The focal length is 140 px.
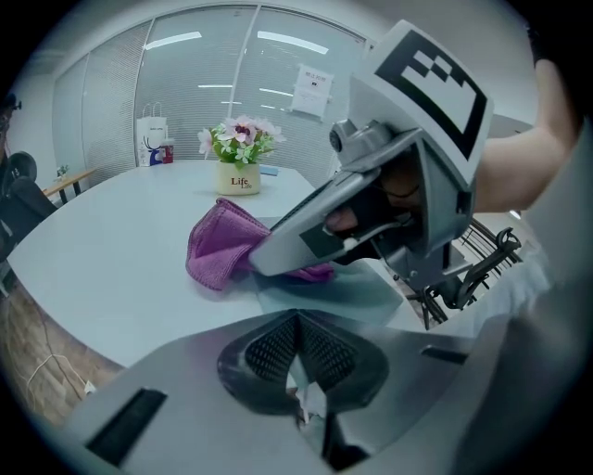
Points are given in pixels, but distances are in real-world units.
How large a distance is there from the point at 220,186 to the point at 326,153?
133.4cm

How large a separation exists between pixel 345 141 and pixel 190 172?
0.632 metres

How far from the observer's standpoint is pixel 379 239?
11.9 centimetres

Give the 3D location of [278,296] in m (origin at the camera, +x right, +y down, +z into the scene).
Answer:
(-0.017, 0.055, 0.127)

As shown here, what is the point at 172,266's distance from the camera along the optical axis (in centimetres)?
12.7

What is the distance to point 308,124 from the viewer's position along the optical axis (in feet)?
3.641

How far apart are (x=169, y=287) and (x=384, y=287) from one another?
250mm

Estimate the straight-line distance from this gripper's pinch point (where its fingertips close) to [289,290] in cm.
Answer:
2.9

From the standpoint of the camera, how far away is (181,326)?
0.085 meters

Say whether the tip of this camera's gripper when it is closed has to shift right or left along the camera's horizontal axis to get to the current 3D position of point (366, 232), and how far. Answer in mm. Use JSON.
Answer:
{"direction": "right", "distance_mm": 42}

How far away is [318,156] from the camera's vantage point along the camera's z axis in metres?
1.295

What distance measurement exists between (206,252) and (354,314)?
0.154 m

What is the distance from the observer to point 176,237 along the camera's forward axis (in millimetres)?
164

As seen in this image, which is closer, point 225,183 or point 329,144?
point 225,183

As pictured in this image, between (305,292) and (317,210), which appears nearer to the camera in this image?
(317,210)

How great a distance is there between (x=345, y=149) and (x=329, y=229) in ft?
0.251

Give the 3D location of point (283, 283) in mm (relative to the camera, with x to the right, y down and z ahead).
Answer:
(-14, 47, 141)

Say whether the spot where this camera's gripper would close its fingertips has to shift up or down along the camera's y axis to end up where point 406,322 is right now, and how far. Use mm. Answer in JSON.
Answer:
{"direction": "down", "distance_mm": 46}

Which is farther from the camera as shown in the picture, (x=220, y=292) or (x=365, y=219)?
(x=220, y=292)

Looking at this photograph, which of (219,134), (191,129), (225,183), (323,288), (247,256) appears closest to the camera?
(247,256)

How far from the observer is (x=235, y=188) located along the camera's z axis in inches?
12.32

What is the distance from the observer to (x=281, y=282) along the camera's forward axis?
141 millimetres

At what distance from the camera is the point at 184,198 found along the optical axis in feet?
0.861

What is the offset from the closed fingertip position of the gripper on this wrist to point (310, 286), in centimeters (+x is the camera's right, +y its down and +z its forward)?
(0.8, -0.2, 3.4)

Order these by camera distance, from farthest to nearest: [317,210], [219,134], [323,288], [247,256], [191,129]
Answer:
[191,129], [219,134], [323,288], [247,256], [317,210]

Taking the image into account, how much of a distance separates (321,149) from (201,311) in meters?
1.545

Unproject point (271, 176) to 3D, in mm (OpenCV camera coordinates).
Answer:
(-106, -273, 582)
